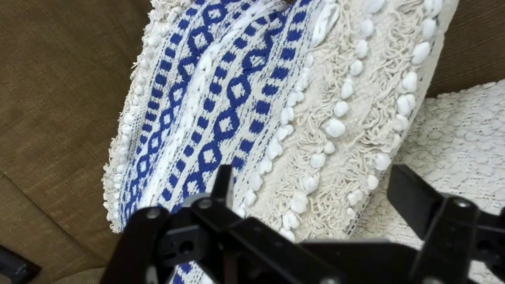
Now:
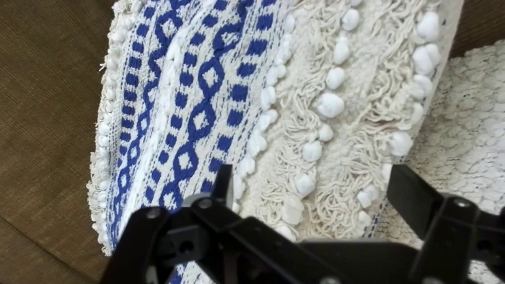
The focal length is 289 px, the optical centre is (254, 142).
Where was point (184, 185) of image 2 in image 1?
[208, 176]
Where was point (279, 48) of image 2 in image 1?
[299, 77]
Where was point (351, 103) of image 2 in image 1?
[350, 128]
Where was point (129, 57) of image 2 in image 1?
[160, 60]
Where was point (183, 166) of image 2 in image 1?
[207, 160]
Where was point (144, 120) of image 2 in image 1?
[167, 115]
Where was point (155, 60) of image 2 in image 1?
[184, 66]
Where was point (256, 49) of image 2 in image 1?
[279, 75]
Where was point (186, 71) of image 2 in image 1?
[216, 82]
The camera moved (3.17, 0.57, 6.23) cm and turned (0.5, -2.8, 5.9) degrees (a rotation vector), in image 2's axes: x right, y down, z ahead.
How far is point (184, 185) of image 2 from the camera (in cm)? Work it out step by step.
In image 1: (208, 176)
Lens distortion: small
With the camera's turn undone = (208, 176) rotated by (-0.5, 2.8, -5.9) degrees = (226, 182)
Parallax in x = 226 - 184 = 42 px
Pixels from centre = 226 - 254 = -28 px
Depth = (focal length * move right - pixels from centre * move ahead) / parallax = (289 * 3.17 - (-28) * 6.23) / 42 = (916.13 - (-174.44)) / 42 = 1090.57 / 42 = 26.0 cm
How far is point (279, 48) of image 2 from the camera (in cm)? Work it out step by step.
In image 1: (299, 77)
Lens distortion: small
With the camera's turn undone = (299, 77) rotated by (-0.5, 2.8, -5.9) degrees = (307, 74)
Parallax in x = 307 - 279 = 28 px
Pixels from centre = 307 - 254 = 53 px
Depth = (focal length * move right - pixels from centre * move ahead) / parallax = (289 * 3.17 - 53 * 6.23) / 28 = (916.13 - 330.19) / 28 = 585.94 / 28 = 20.9 cm
